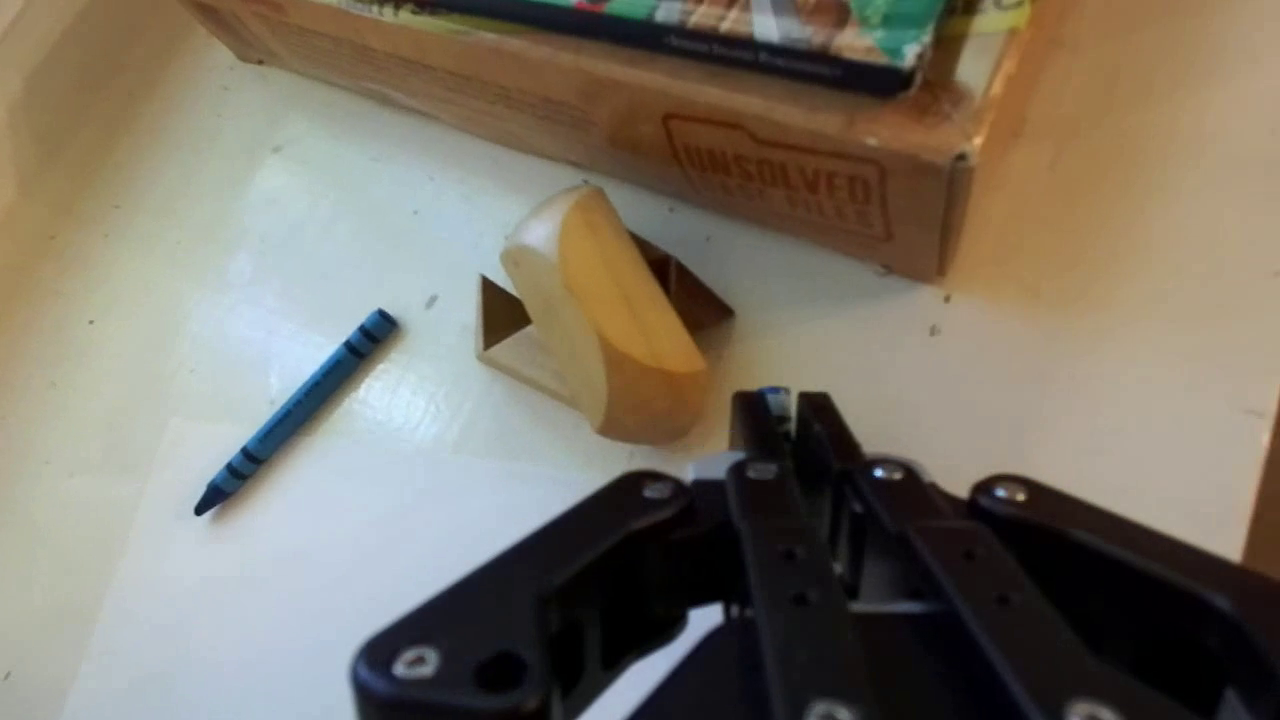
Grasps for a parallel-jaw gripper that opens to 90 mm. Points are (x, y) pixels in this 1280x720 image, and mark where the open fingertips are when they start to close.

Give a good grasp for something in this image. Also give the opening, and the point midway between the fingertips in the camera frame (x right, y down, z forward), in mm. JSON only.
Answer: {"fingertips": [[279, 389], [323, 446]], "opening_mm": 30, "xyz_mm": [-109, 17, 233]}

